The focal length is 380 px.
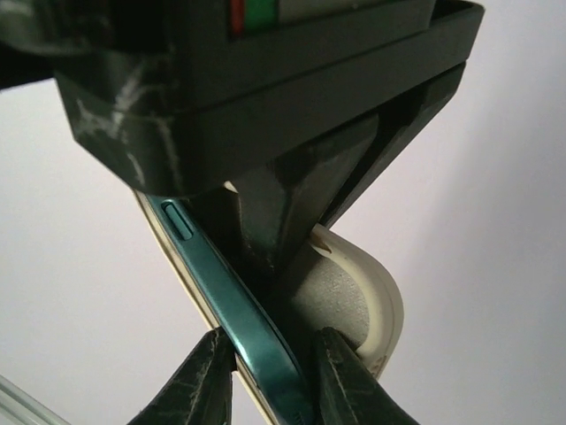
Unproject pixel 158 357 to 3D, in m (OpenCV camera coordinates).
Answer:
(-0.183, 0.212, 0.551)

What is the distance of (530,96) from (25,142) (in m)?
0.667

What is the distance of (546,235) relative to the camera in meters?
0.396

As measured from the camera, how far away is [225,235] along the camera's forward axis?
0.100 meters

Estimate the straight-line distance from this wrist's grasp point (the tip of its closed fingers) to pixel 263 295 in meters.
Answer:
0.014

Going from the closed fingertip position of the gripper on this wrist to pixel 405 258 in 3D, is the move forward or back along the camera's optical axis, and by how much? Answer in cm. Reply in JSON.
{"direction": "forward", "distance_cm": 33.6}

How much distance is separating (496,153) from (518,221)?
2.88 inches

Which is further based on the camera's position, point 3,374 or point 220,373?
point 3,374

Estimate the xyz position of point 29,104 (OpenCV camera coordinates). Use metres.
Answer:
(-0.385, -0.165, 0.557)

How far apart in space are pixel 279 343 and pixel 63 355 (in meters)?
0.656

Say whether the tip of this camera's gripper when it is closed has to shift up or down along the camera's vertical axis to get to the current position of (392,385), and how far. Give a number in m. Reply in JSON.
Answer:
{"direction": "down", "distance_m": 0.168}

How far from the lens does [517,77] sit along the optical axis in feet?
1.264

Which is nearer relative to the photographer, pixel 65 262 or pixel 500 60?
pixel 500 60

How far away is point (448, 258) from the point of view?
421 mm

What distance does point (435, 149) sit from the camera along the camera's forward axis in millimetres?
410

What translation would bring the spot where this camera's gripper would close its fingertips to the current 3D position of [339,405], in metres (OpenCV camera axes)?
(0.012, -0.002, -0.031)

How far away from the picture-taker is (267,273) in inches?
3.47

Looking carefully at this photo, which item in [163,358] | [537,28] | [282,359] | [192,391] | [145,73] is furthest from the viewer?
[163,358]

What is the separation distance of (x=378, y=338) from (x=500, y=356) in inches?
16.46

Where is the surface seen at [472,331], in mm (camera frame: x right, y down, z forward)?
(205, 129, 424)

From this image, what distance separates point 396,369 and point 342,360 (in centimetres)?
42.4

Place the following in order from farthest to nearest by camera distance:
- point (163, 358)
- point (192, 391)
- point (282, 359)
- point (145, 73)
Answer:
1. point (163, 358)
2. point (282, 359)
3. point (192, 391)
4. point (145, 73)

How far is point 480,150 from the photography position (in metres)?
0.401

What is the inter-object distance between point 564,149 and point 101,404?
703 mm

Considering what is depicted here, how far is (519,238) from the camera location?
0.402 m

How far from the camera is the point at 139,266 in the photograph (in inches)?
21.27
